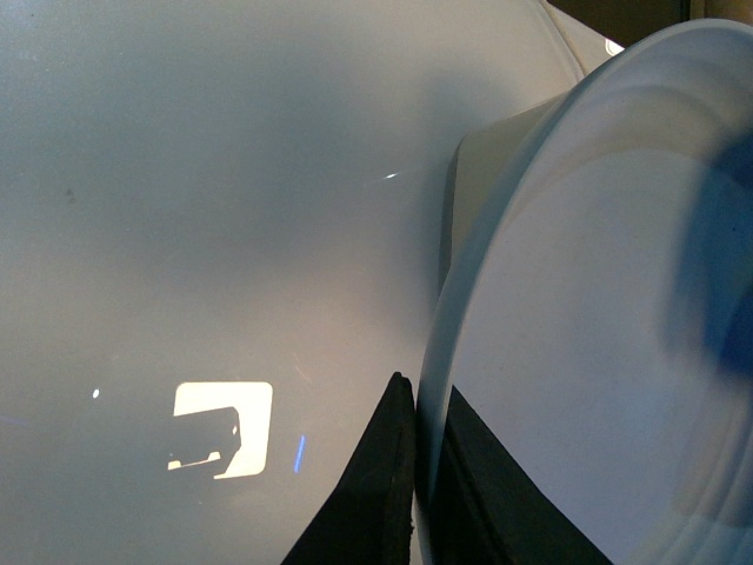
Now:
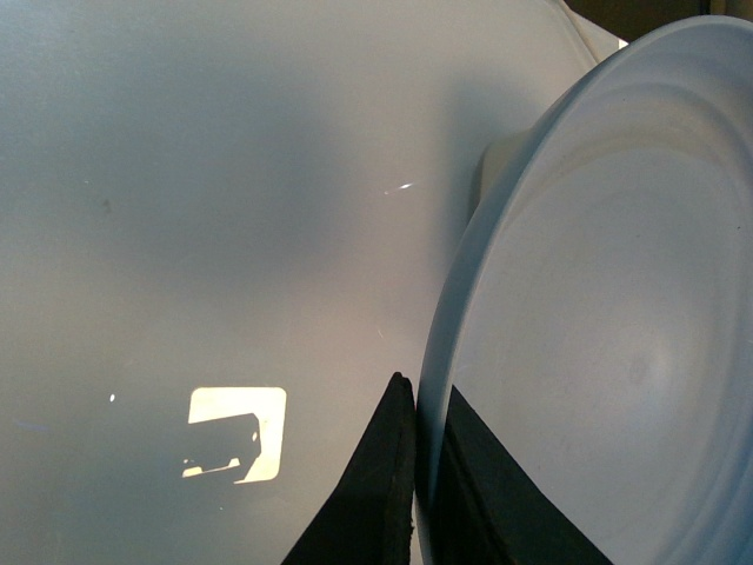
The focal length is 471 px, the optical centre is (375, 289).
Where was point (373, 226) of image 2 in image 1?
[352, 220]
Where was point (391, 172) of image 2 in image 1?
[368, 166]
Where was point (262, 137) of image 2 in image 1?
[238, 133]
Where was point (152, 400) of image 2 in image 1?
[132, 397]
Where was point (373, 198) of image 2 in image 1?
[351, 192]
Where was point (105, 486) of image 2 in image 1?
[86, 483]
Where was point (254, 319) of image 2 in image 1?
[234, 314]
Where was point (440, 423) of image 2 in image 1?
on the gripper
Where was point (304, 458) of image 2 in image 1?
[287, 451]
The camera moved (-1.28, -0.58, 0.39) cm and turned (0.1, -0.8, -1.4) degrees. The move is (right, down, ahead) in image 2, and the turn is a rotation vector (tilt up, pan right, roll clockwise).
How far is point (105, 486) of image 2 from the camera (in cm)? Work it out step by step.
In image 1: (86, 483)
Lens distortion: small
Without the rotation = (86, 483) rotated by (-0.1, 0.8, 1.4) degrees = (90, 475)
Shift in x = 90 − 105 = -15 px
Pixels from centre = 90 − 375 = -285 px
Depth = (focal length × move right − pixels from centre × move ahead) / shift = (471 × (-1.28) − (-285) × 0.39) / (-15) = (-602.88 − (-111.15)) / (-15) = -491.73 / (-15) = 32.8 cm
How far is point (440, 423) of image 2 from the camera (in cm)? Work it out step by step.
In image 1: it moves with the camera, so can't triangulate
Depth ≈ 8.3 cm
